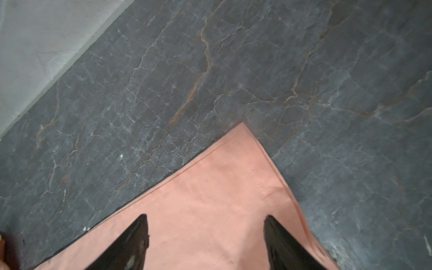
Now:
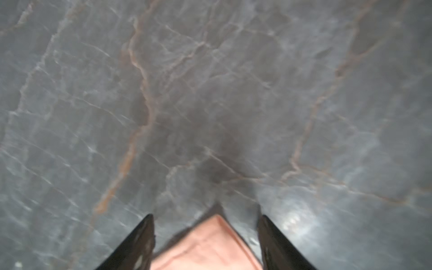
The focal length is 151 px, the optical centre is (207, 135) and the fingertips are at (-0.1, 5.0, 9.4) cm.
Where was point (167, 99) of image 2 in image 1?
[218, 57]
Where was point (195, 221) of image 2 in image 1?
[229, 128]
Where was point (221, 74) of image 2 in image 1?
[250, 42]
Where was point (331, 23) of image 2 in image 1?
[316, 10]
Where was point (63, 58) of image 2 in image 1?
[166, 39]
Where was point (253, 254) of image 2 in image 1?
[265, 149]
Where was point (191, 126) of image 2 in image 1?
[231, 71]
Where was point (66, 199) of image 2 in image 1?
[155, 115]
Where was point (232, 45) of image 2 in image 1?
[257, 26]
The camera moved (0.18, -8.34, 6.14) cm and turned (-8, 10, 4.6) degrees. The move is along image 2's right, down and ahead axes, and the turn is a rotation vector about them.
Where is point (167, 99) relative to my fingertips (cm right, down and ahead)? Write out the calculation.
Same point in image 1: (218, 57)
Lens distortion: small, but non-square pixels can throw off triangulation
Depth ≈ 9.4 cm
Right of the camera = (x - centre x) * depth / focal length = (167 - 207) * 9.4 / 151 = -2.5 cm
Down from the camera = (y - centre y) * depth / focal length = (99 - 135) * 9.4 / 151 = -2.2 cm
Offset = (right, down, depth) - fingertips = (-2.5, -2.2, 9.4) - (-0.1, 5.0, 9.4) = (-2.4, -7.2, 0.0) cm
Is that point where the fingertips would close? no
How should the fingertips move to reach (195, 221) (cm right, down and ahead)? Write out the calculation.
Same point in image 1: (229, 128)
Lens distortion: small
Corrected for the turn = (229, 128) rotated by (8, -10, -4.6) degrees = (201, 106)
Disparity in y = 106 - 221 = -115 px
Pixels from centre = 106 - 135 = -29 px
Depth = (focal length * move down - pixels from centre * move ahead) / disparity = (151 * (-8.34) - (-29) * 6.14) / (-115) = (-1259.34 - (-178.06)) / (-115) = -1081.28 / (-115) = 9.4 cm
Right of the camera ≈ -0.7 cm
Down from the camera ≈ 5.0 cm
Offset = (right, down, depth) - fingertips = (-0.7, 5.0, 9.4) - (-0.1, 5.0, 9.4) = (-0.6, 0.0, 0.0) cm
Is that point where the fingertips would close? yes
